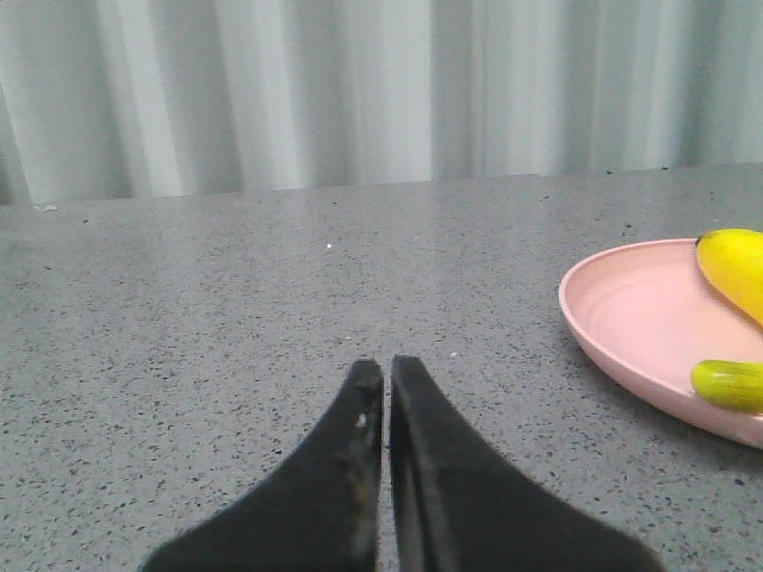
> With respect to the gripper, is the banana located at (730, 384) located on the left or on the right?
right
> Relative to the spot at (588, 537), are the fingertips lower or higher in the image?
higher
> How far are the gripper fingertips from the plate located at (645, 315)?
about 27.2 centimetres
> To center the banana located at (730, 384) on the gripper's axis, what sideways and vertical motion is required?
right by 12.4 centimetres, down by 4.2 centimetres
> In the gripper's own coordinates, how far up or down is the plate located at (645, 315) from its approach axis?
down by 7.7 centimetres
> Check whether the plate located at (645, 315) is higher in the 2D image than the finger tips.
yes
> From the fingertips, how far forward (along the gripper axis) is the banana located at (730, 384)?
about 8.2 centimetres
